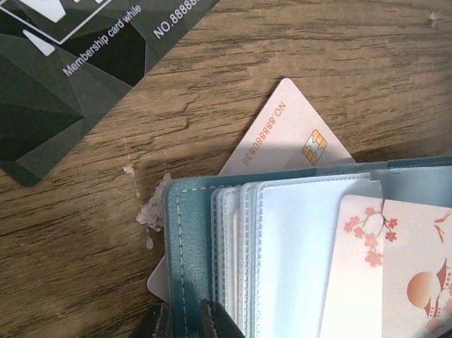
Suppose one were moved onto the camera's line of sight to the other, both keeping their distances. Which of the white card at (x=288, y=137) or the dark VIP card at (x=21, y=69) would do the blocking?
The dark VIP card.
To widen the gap between the dark VIP card at (x=21, y=69) and the white card at (x=288, y=137) by nudging only the white card at (x=288, y=137), which side of the white card at (x=288, y=137) do you touch, right or left, in the camera's view?
Left.
Suppose both were swapped for identical balls at the same spots. Which ball would appear larger, the white card at (x=288, y=137) or the dark VIP card at (x=21, y=69)?
The dark VIP card.
In a horizontally mirrored copy of this shot, the dark VIP card at (x=21, y=69) sits on which side of the white card at (x=288, y=137), left or right?
Right.
